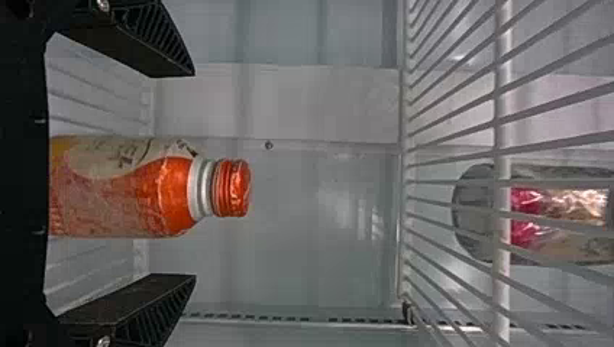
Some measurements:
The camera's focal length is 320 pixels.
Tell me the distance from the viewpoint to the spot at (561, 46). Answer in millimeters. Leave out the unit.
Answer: 370
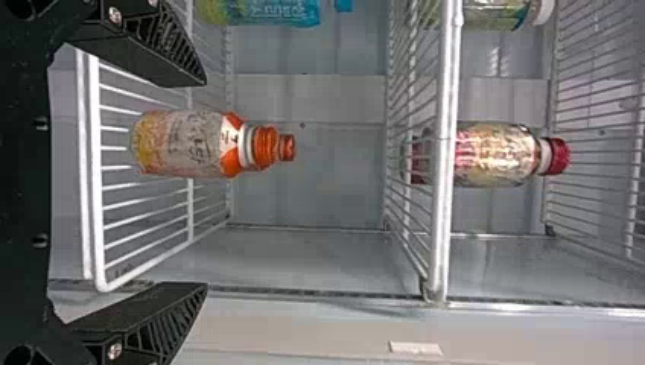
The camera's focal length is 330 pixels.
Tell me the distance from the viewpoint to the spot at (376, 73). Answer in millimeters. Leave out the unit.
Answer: 597
